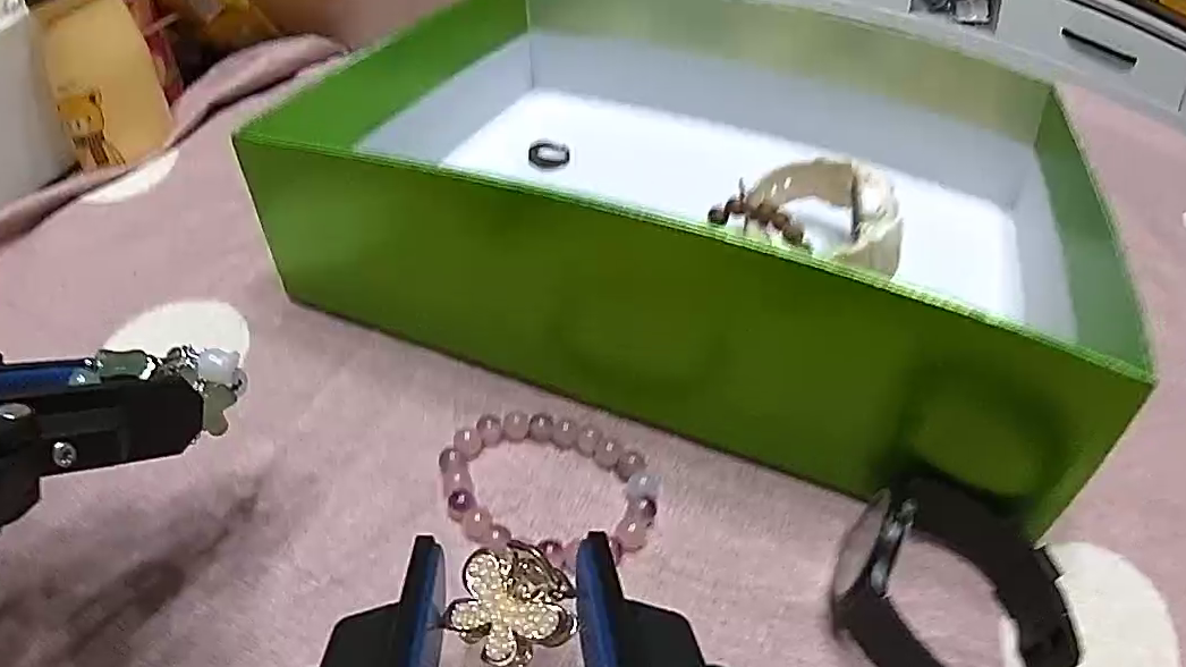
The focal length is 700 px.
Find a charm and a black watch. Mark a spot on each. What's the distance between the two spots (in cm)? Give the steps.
Charm: at (515, 611), depth ≈ 11.6 cm
Black watch: at (899, 647), depth ≈ 13.1 cm
Difference across the image ≈ 8.8 cm
Depth difference = 13.1 − 11.6 = 1.5 cm
Total distance = √(difference across the image² + depth difference²) = √(8.8² + 1.5²) = 8.9 cm
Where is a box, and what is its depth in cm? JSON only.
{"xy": [1000, 365], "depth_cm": 12.8}
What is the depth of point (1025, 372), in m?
0.125
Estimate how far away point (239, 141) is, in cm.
21.0
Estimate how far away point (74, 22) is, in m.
0.306
